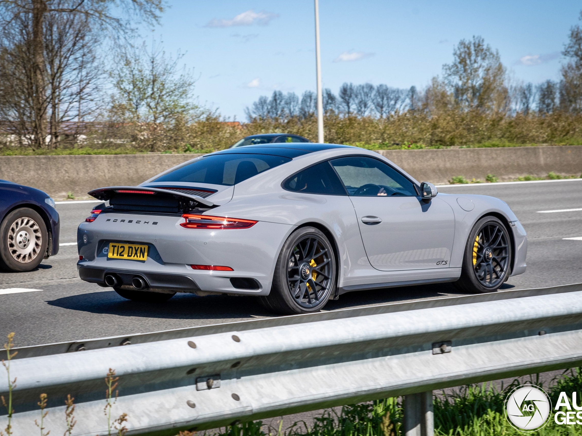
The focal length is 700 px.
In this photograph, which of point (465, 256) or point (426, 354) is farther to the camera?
point (465, 256)

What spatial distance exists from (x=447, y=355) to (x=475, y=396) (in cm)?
92

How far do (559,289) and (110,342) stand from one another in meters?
2.14

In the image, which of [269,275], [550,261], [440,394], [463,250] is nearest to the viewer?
[440,394]

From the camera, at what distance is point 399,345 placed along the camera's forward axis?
277 cm

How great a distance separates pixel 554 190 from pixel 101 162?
12.8 meters

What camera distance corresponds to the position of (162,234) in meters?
5.29

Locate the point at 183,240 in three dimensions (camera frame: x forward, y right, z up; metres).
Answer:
(5.22, -0.79, -0.17)

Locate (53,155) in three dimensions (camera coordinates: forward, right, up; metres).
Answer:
(17.53, -5.90, 1.56)

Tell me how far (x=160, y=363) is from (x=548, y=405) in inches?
76.4

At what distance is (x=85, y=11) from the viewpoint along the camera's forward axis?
79.5 feet

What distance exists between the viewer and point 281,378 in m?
2.56

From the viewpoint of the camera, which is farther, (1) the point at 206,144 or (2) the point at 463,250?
(1) the point at 206,144

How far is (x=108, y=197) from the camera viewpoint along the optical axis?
582cm

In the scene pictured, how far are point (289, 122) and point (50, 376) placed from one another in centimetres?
2536

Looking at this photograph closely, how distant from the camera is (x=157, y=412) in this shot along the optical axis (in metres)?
2.31

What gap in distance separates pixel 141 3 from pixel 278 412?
25.3 metres

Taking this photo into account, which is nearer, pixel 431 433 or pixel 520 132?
pixel 431 433

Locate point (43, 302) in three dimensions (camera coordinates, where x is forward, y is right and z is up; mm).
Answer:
(6603, -2320, -794)

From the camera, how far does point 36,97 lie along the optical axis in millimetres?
20744

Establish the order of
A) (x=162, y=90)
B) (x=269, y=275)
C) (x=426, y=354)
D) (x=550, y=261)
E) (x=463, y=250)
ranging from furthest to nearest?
(x=162, y=90)
(x=550, y=261)
(x=463, y=250)
(x=269, y=275)
(x=426, y=354)

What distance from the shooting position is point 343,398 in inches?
103

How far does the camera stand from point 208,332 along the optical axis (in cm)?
269
